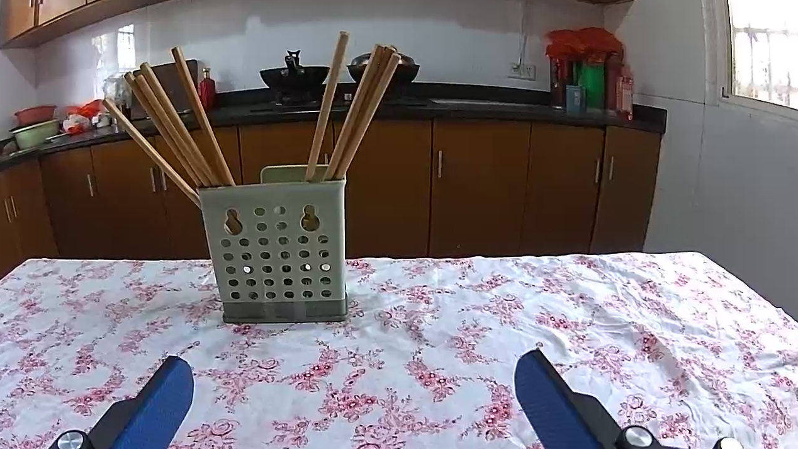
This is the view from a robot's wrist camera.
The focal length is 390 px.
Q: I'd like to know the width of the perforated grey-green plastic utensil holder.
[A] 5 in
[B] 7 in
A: A
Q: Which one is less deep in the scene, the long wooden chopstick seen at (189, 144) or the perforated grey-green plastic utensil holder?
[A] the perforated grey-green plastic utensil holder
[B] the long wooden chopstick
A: B
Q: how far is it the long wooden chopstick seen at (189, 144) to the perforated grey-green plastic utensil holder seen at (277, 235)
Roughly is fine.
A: 4 in
